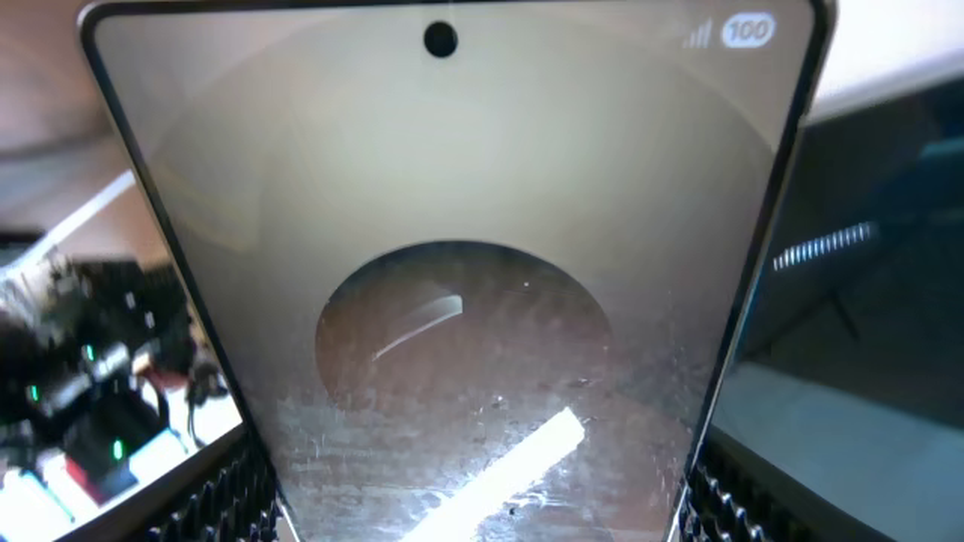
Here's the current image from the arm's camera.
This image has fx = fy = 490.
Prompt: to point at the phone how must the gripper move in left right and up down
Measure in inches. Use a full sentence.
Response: For a straight-on approach to the phone, shift the end effector 0.1 inches to the left and 2.2 inches up.

